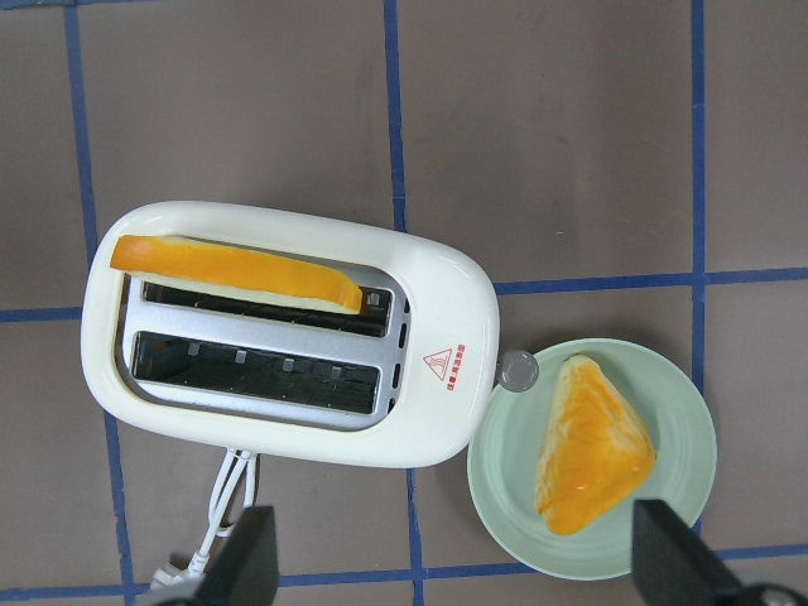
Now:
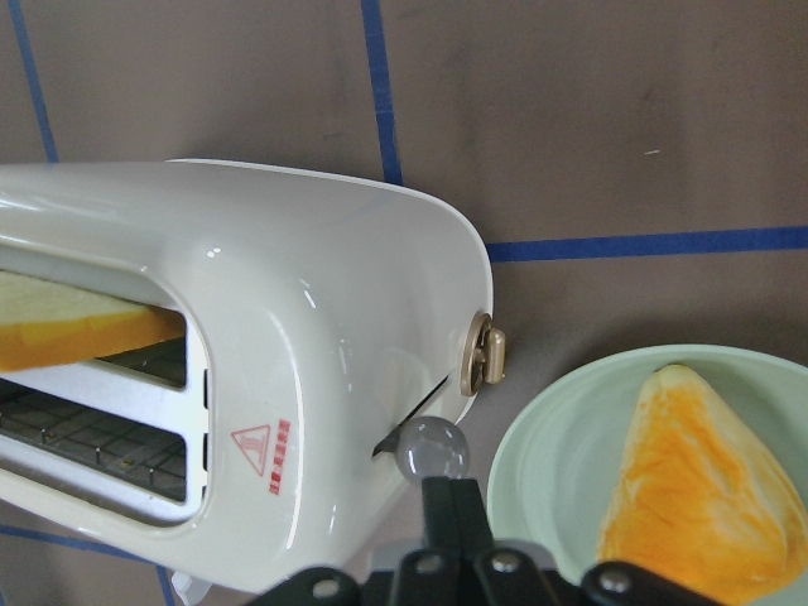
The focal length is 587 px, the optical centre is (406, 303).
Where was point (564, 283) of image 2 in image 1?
[510, 309]
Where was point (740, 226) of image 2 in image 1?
[604, 275]
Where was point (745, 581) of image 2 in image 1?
[628, 473]
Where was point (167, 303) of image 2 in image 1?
[382, 285]
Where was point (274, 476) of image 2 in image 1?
[451, 379]
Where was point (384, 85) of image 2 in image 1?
[400, 181]
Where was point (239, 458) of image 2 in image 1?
[427, 372]
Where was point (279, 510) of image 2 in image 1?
[452, 400]
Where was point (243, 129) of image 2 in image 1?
[286, 200]
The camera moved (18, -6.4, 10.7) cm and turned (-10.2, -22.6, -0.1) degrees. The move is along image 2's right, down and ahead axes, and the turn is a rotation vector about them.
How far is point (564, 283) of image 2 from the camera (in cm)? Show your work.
Same point in image 1: (510, 309)
Lens distortion: small
With the camera's turn undone = (510, 309) rotated by (10.2, 22.6, 0.1) degrees = (787, 194)
Shift in x = 787 − 564 = 223 px
Pixels from centre = 787 − 406 = 381 px
Depth = (focal length × move right − pixels from centre × move ahead) / shift = (587 × 18 − 381 × 10.7) / 223 = (10566 − 4076.7) / 223 = 6489.3 / 223 = 29.1 cm
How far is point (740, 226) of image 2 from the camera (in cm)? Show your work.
Same point in image 1: (604, 275)
Lens distortion: small
With the camera's turn undone = (604, 275) rotated by (10.2, 22.6, 0.1) degrees = (933, 145)
Shift in x = 933 − 740 = 193 px
Pixels from centre = 933 − 406 = 527 px
Depth = (focal length × move right − pixels from centre × move ahead) / shift = (587 × 18 − 527 × 10.7) / 193 = (10566 − 5638.9) / 193 = 4927.1 / 193 = 25.5 cm
